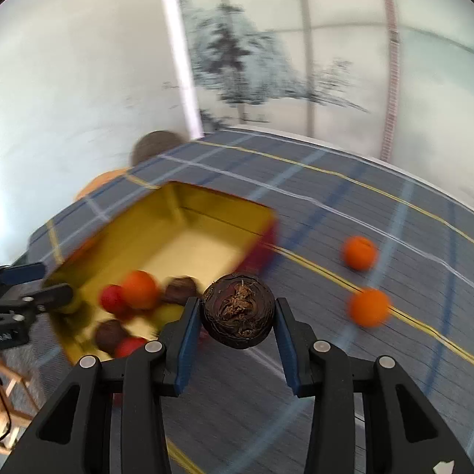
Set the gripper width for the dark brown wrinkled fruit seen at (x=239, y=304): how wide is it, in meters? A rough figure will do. 0.03
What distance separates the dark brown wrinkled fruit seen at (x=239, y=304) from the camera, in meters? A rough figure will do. 0.10
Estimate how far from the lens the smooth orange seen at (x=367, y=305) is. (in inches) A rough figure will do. 6
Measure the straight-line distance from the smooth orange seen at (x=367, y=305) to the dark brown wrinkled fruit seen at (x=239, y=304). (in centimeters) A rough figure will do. 13
